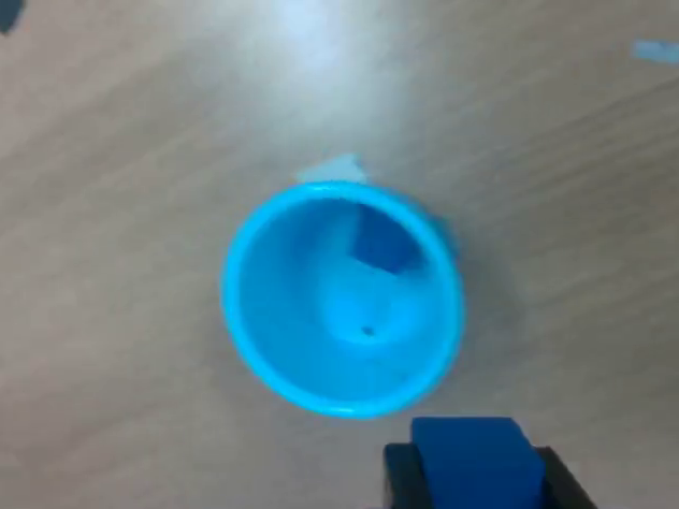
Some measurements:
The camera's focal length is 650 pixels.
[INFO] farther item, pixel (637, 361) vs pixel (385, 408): pixel (637, 361)
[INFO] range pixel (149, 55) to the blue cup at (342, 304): 16.0 centimetres
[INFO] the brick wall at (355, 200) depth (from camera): not in the image
